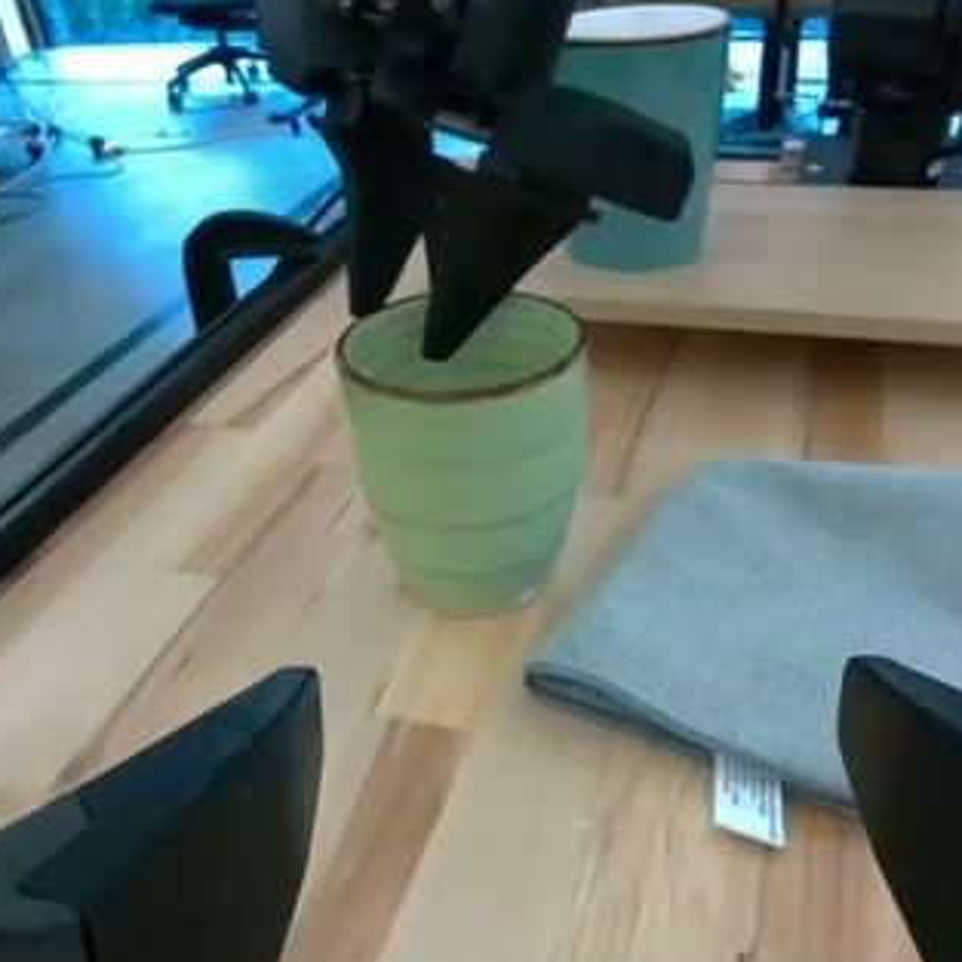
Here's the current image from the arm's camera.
Which of the teal-blue mug at (646,47) or the light green mug at (468,425) has the larger y coordinate if y increases upward in the image?
The teal-blue mug.
Pick the item nearer the photo's right edge: the teal-blue mug at (646,47) or the light green mug at (468,425)?
The teal-blue mug.
If I drag the light green mug at (468,425) straight away from the teal-blue mug at (646,47), which way does it move in the image, left or right?
Left.
